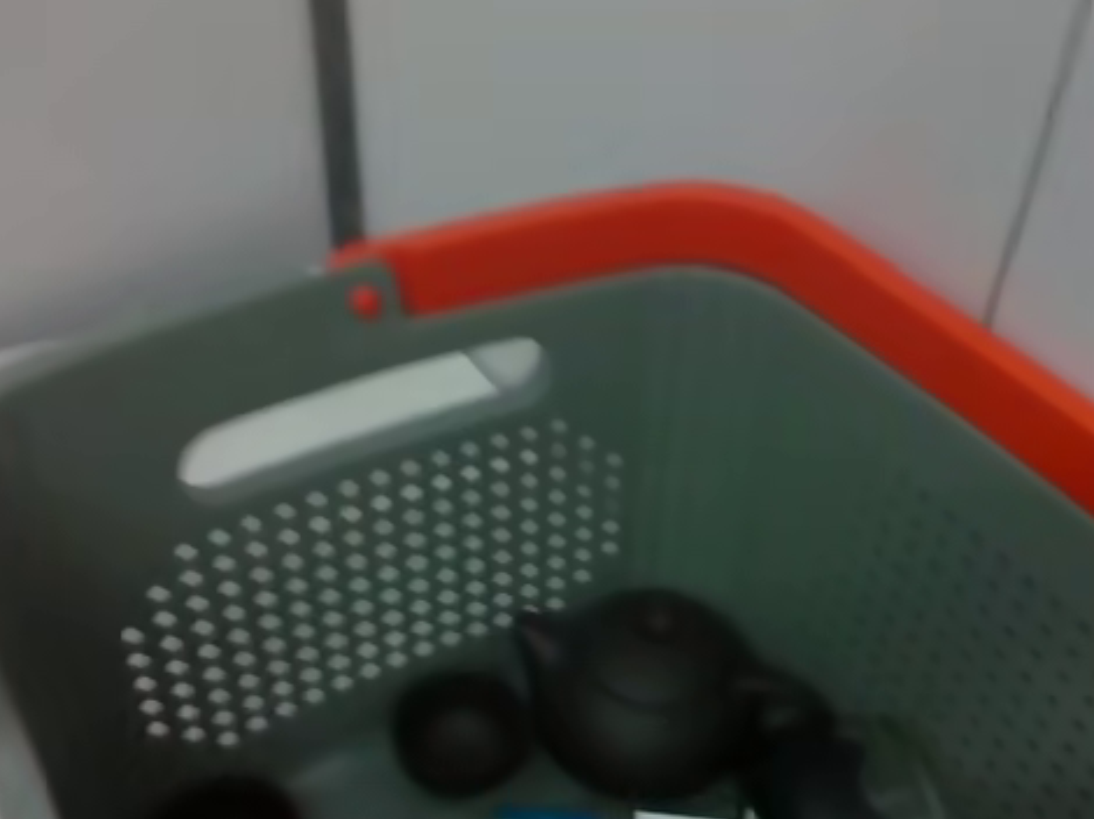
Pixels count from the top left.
Give your best guess for how wide the dark teapot at (655, 696) is. Tell me briefly.
Answer: The dark teapot at (655, 696) has a width of 80 mm.
